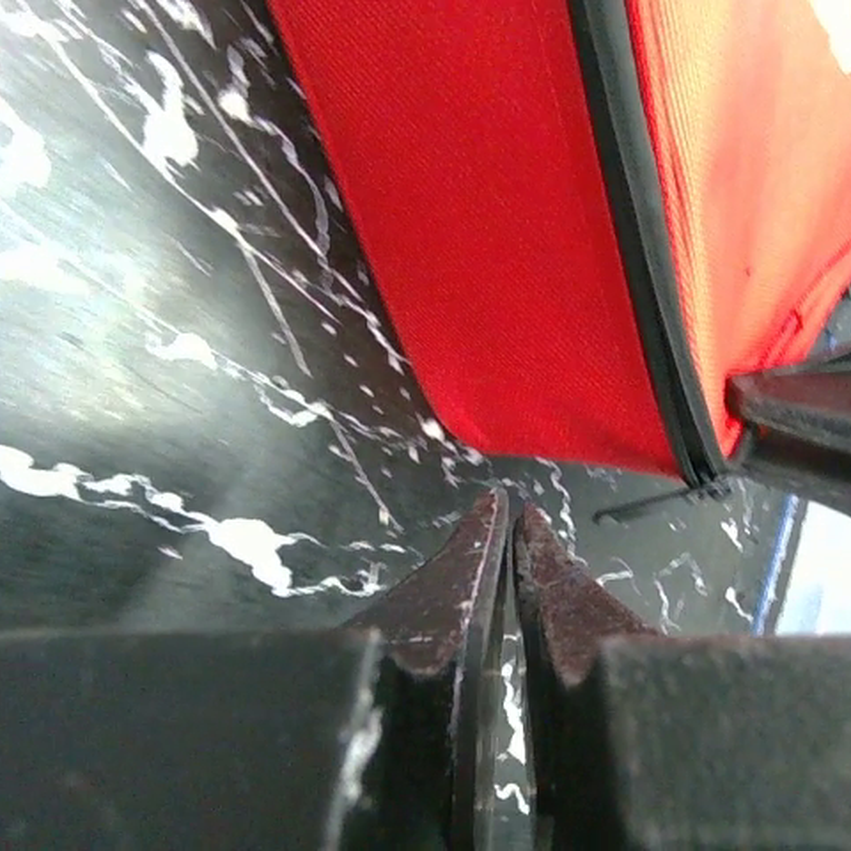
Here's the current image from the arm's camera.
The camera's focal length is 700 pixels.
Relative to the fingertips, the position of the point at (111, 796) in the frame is lower.
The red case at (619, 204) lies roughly 7 cm from the fingertips.
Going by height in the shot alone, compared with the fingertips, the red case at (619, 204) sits higher.
